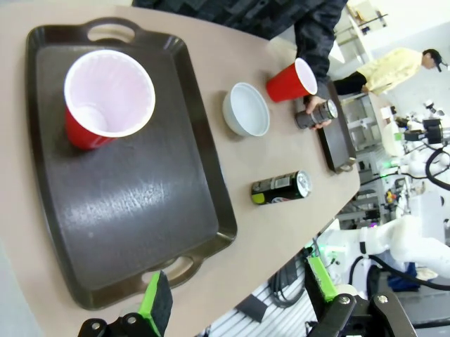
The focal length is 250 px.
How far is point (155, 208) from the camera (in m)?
0.385
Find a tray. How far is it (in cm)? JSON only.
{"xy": [131, 205], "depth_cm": 35.8}
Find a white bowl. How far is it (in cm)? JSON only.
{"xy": [246, 110], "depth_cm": 56.0}
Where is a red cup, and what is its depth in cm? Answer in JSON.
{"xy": [296, 82], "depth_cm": 56.0}
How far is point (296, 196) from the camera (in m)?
0.446
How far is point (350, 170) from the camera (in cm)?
93.3
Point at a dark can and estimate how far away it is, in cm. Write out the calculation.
Pixel: (291, 186)
Edges: (277, 176), (284, 200)
Apparent size = √((284 - 277)² + (200 - 176)²) = 25 px
Physical size ≈ 4.7 cm
Distance = focal length × physical size / apparent size = 250 × 4.7 / 25 = 47.0 cm
